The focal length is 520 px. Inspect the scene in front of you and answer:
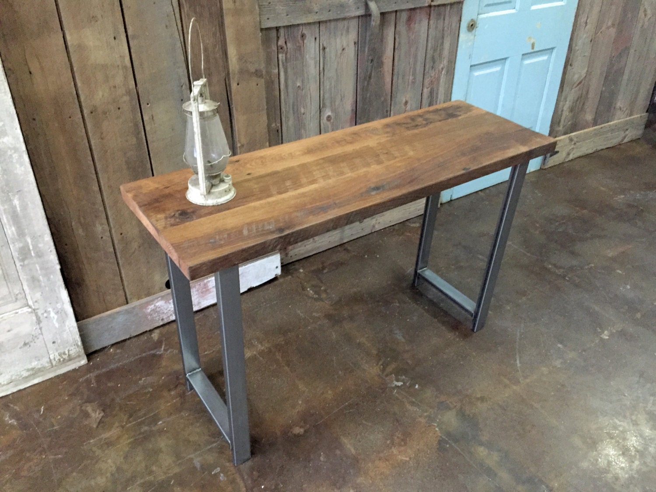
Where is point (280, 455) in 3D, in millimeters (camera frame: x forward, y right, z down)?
(1633, -150, 659)

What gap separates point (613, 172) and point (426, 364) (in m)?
2.22

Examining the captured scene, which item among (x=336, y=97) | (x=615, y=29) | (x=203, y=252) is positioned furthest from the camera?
(x=615, y=29)

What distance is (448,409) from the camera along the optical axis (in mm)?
1791

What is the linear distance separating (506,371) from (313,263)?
100 cm

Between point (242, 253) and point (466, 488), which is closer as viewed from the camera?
point (242, 253)

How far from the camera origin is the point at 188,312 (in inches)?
66.1

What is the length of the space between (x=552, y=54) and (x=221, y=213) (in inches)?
97.3

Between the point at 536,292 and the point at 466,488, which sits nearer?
the point at 466,488

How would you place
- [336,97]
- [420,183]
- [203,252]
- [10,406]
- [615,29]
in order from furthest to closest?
[615,29], [336,97], [10,406], [420,183], [203,252]

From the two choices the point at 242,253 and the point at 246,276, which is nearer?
the point at 242,253

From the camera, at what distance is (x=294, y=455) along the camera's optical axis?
163 centimetres

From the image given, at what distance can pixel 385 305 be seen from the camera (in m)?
2.24

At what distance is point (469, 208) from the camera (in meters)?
2.96

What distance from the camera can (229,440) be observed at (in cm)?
158

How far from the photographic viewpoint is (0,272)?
1675mm

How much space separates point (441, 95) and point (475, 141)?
98 centimetres

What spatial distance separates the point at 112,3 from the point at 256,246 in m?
0.95

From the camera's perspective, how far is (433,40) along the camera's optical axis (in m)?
2.41

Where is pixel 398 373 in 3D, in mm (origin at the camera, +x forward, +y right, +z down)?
(1923, 261, 472)

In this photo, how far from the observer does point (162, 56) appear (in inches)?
67.7

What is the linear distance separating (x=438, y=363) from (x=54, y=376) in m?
1.42

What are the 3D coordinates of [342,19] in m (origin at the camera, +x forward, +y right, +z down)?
(2.09, 0.06, -0.91)
